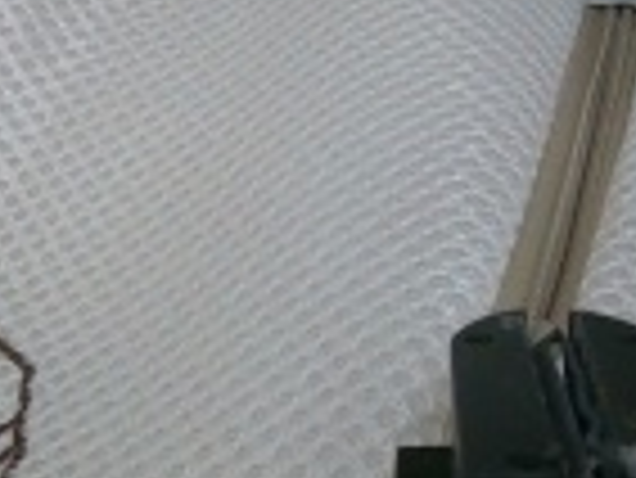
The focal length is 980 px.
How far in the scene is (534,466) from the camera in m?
0.080

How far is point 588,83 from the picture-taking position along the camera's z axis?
0.177m

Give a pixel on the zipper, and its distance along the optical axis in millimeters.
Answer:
(593, 160), 169 millimeters

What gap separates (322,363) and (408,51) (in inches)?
2.54

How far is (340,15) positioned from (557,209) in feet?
0.192

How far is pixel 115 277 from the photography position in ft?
0.542

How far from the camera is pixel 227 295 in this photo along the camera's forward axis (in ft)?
0.529

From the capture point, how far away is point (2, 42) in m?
0.194

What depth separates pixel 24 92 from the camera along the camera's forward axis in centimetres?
18.8

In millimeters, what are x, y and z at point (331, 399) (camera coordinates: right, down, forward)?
(2, 24, 149)

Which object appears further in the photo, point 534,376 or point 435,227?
point 435,227

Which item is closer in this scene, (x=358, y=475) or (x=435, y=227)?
(x=358, y=475)

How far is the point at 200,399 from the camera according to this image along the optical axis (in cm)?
15.2

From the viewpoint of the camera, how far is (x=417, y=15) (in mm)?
189

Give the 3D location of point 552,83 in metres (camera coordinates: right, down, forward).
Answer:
(0.043, -0.028, 0.177)

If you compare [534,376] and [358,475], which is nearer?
[534,376]

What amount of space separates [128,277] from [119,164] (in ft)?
0.075

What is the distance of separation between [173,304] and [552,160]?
69 millimetres
